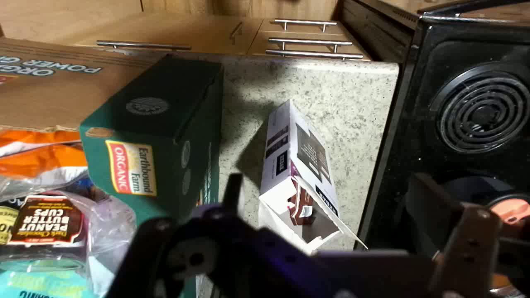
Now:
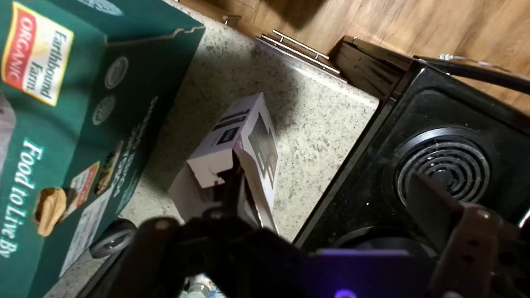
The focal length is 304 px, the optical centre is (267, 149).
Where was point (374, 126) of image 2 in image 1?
[401, 90]
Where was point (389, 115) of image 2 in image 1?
[412, 78]
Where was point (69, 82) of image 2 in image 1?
[160, 177]
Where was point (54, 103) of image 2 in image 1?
[155, 194]
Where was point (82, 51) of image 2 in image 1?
[161, 154]
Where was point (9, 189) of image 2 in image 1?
hidden
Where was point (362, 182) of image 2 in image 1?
[408, 143]
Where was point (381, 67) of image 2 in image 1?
[391, 26]
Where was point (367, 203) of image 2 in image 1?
[419, 159]
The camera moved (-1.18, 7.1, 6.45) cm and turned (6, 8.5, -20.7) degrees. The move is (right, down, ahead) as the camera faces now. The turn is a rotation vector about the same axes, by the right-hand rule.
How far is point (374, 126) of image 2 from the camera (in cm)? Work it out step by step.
In image 1: (401, 90)
Lens distortion: small
Corrected for the turn = (401, 90) rotated by (-6, -8.5, 20.7) degrees = (356, 164)
Disparity in y = 164 − 126 = 38 px
Pixels from centre = 164 − 149 = 15 px
Depth = (focal length × move down − pixels from centre × move ahead) ÷ disparity = (304 × 7.1 − 15 × 6.45) ÷ 38 = (2158.4 − 96.75) ÷ 38 = 2061.65 ÷ 38 = 54.3 cm
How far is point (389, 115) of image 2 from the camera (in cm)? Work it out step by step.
In image 1: (412, 78)
Lens distortion: small
Corrected for the turn = (412, 78) rotated by (-6, -8.5, 20.7) degrees = (368, 157)
Disparity in y = 157 − 115 = 42 px
Pixels from centre = 157 − 149 = 8 px
Depth = (focal length × move down − pixels from centre × move ahead) ÷ disparity = (304 × 7.1 − 8 × 6.45) ÷ 42 = (2158.4 − 51.6) ÷ 42 = 2106.8 ÷ 42 = 50.2 cm
